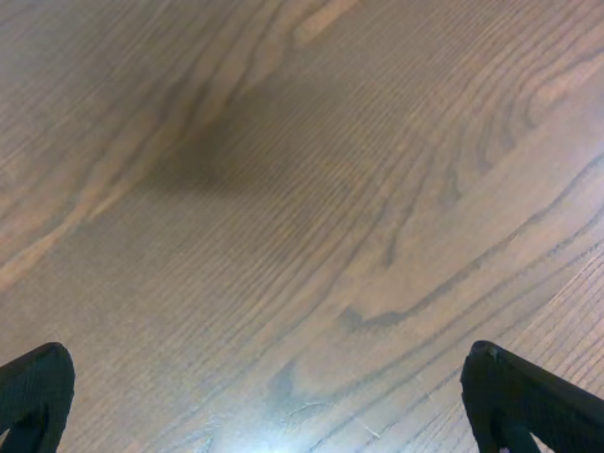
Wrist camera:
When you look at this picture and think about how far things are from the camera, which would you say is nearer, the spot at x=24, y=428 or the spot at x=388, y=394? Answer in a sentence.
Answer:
It's the spot at x=24, y=428.
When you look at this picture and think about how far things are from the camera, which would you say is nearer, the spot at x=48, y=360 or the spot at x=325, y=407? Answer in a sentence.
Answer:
It's the spot at x=48, y=360.
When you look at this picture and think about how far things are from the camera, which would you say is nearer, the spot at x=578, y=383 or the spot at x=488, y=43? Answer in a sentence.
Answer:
It's the spot at x=578, y=383.
